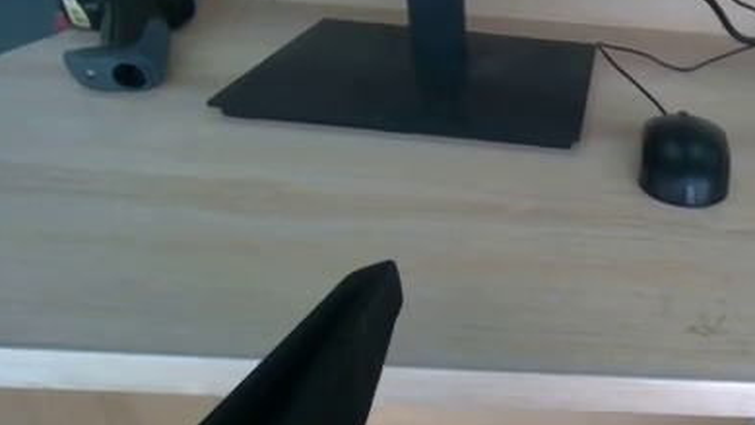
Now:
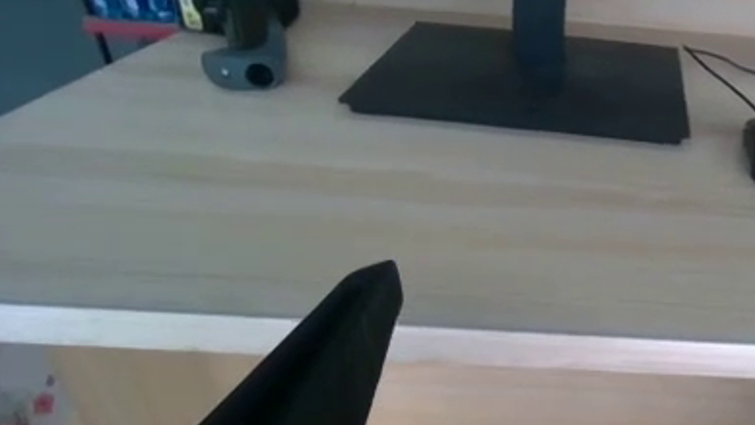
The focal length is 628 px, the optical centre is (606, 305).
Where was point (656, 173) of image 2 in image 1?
[535, 180]
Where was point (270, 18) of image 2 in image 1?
[153, 15]
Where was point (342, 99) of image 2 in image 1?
[212, 102]
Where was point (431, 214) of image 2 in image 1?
[269, 228]
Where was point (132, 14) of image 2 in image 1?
hidden
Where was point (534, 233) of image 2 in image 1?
[376, 248]
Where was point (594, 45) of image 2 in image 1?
[501, 42]
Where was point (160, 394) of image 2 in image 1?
[42, 410]
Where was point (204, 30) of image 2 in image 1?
[91, 27]
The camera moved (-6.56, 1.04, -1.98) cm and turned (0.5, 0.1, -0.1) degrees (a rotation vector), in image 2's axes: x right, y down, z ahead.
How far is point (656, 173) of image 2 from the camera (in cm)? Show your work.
Match in image 1: (535, 180)
Lens distortion: small
With the camera's turn undone = (535, 180) rotated by (-0.5, -0.1, 0.1) degrees = (534, 186)
Disparity in x = 534 - 656 = -122 px
Pixels from centre = 534 - 606 = -72 px
Depth = (focal length * move right - pixels from centre * move ahead) / disparity = (628 * (-6.56) - (-72) * (-1.98)) / (-122) = (-4119.68 - 142.56) / (-122) = -4262.24 / (-122) = 34.9 cm
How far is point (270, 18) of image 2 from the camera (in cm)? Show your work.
Match in image 1: (153, 15)
Lens distortion: too large to triangulate
Estimated depth ≈ 42.1 cm
